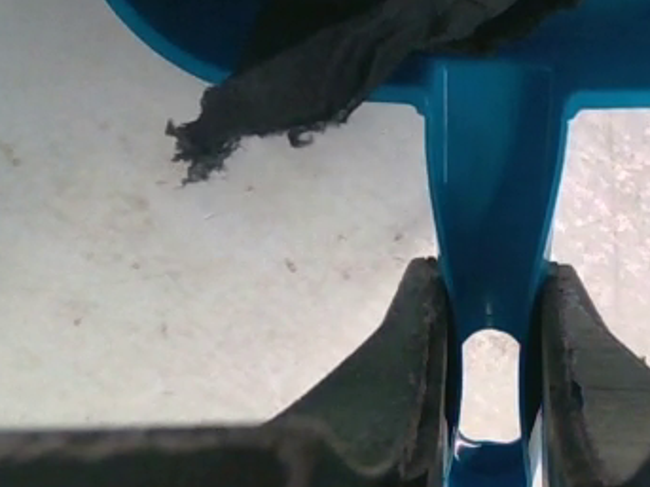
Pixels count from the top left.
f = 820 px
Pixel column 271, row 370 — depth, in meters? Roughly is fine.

Looks like 0.21 meters.

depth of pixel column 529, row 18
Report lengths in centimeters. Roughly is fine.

I'd estimate 11 centimeters.

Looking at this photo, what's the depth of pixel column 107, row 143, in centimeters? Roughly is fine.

19 centimeters.

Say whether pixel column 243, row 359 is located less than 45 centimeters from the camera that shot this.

yes

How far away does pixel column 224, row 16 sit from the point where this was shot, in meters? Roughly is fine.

Around 0.12 meters.

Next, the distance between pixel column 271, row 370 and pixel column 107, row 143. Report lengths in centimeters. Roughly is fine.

Close to 7 centimeters.

